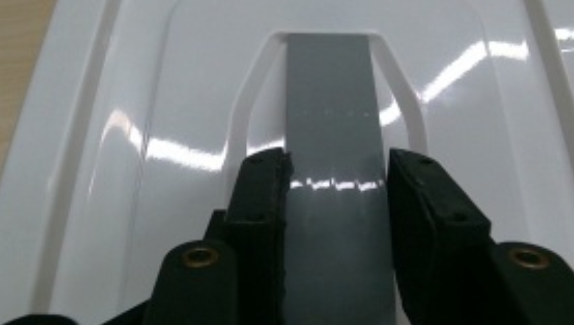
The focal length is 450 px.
Of the lid seen at <117, 73> and point <11, 290>, the more distant from the viewpoint is the lid seen at <117, 73>.
The distance of point <11, 290> from the lid seen at <117, 73> is about 6.5 cm.
Seen from the camera, point <158, 25> lies at a depth of 14.2 cm.
